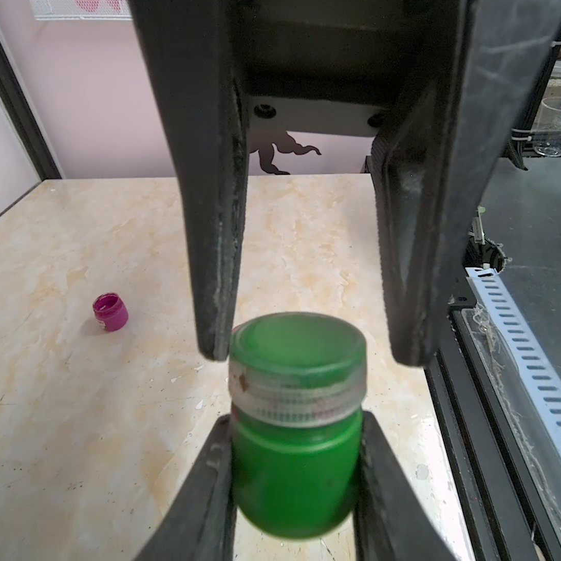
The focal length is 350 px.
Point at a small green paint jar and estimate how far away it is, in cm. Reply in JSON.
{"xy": [297, 379], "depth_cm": 6.9}
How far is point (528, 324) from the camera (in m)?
0.41
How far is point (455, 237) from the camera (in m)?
0.07
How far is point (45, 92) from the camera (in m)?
0.71
